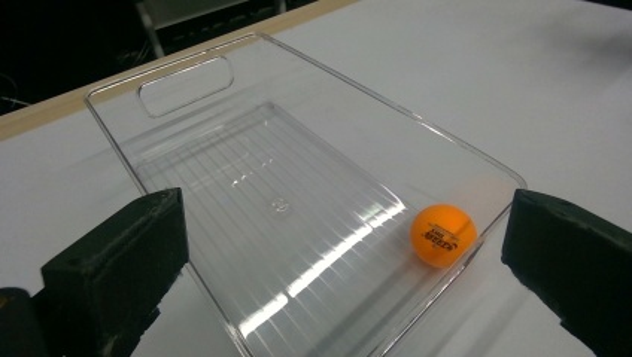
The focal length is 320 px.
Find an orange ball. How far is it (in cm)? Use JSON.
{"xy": [441, 229], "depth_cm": 19.0}
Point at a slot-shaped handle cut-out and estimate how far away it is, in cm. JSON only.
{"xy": [175, 91], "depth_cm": 37.7}
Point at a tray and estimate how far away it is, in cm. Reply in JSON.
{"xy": [307, 167], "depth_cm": 28.8}
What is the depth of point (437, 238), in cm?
19.0
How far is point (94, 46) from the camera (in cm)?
120.8
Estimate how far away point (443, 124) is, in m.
0.328
